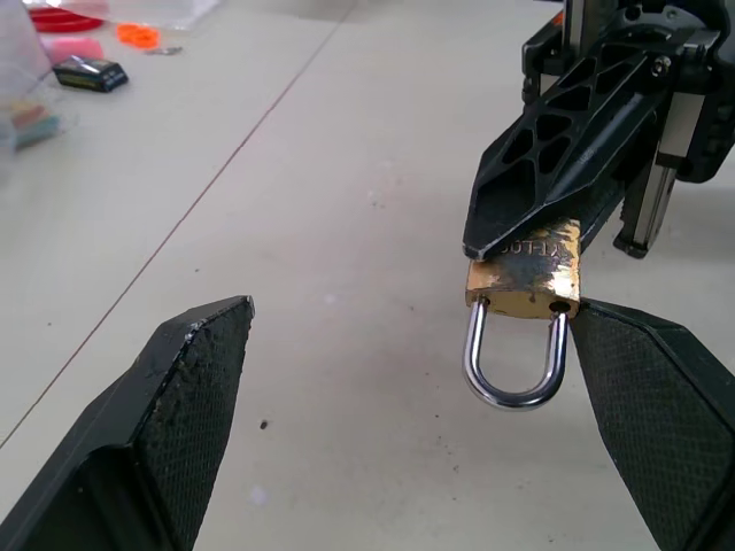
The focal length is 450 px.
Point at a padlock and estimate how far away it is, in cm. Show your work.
Location: (530, 281)
Endpoints: (519, 409), (525, 238)
Size in pixels = √((525 - 519)² + (409 - 238)²) = 171 px
Actual size ≈ 3.7 cm
Depth = focal length × actual size / size in pixels = 450 × 3.7 / 171 = 9.7 cm
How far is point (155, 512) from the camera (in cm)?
6.1
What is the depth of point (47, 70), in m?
0.351
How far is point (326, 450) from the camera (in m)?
0.168
